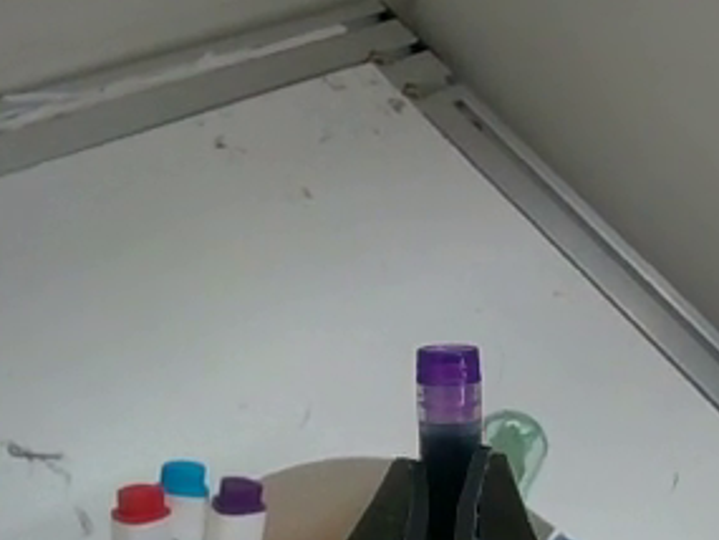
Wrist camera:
The image puts point (309, 107) at a depth of 50.9 cm.
When point (460, 309) and point (369, 87) are compared by distance to the camera, the closer is point (460, 309).
The camera sees point (584, 397) at a depth of 43.2 cm.
Point (235, 84) sits 51.3 cm from the camera.
Looking through the camera, point (425, 276) is about 45.4 cm away.
Measured point to point, point (309, 107) and point (369, 87) are 4.1 cm apart.
